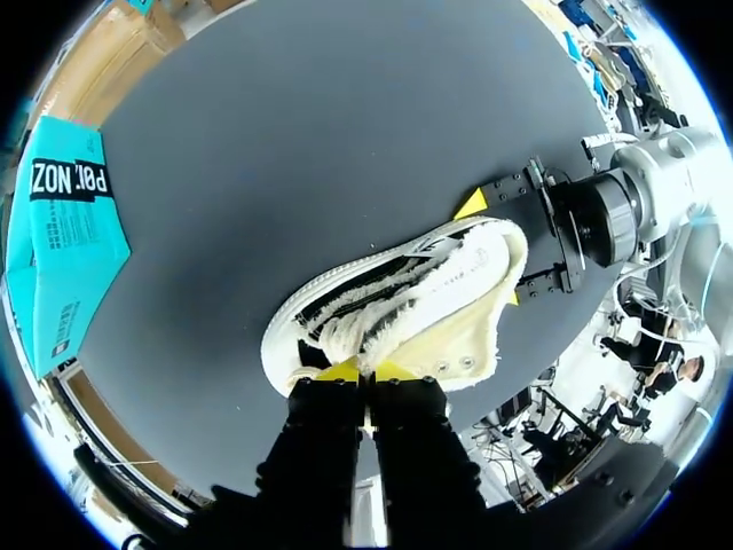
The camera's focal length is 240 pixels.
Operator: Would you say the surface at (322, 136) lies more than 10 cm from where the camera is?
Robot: Yes.
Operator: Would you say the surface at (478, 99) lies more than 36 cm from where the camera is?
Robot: No.
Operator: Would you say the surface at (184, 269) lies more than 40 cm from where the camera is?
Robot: No.
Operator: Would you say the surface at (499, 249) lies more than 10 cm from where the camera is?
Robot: Yes.
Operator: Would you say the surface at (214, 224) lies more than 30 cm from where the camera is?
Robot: No.
